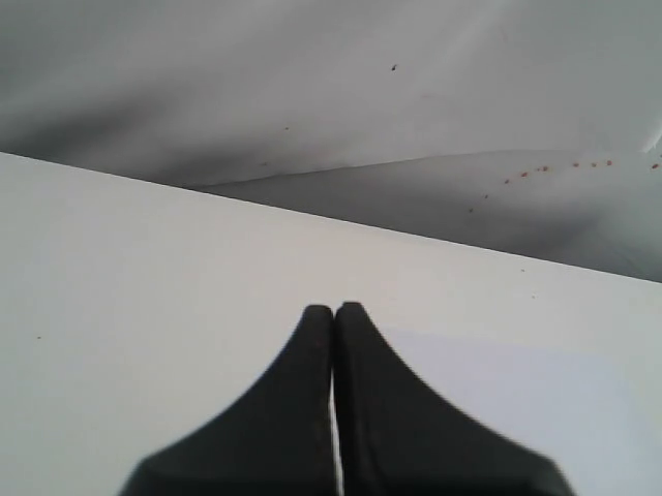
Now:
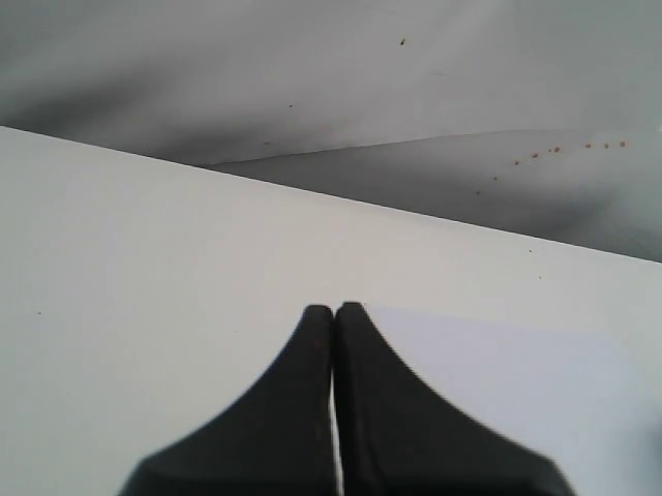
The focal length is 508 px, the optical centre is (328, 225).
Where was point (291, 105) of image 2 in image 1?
[286, 128]
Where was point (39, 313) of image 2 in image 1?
[40, 337]
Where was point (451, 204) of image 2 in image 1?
[444, 222]
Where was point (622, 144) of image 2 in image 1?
[608, 163]
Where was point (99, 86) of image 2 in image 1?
[98, 111]
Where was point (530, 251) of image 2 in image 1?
[522, 269]
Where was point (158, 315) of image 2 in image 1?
[158, 338]
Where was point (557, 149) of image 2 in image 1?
[545, 168]
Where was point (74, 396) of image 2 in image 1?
[76, 420]
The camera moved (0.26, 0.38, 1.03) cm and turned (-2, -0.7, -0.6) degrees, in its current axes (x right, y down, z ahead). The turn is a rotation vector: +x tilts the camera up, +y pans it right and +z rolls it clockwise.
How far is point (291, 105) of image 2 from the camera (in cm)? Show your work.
In image 1: (286, 128)
Lens distortion: small
Corrected for the turn = (286, 128) rotated by (2, 0.7, 0.6) degrees = (293, 109)
Parallax in y = 109 - 105 = 4 px, too small to triangulate
Depth ~ 75.2 cm
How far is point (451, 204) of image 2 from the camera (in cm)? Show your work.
In image 1: (444, 222)
Lens distortion: small
Corrected for the turn = (444, 222) rotated by (2, 0.7, 0.6) degrees = (451, 205)
Parallax in y = 205 - 204 = 1 px, too small to triangulate
Depth ~ 88.9 cm
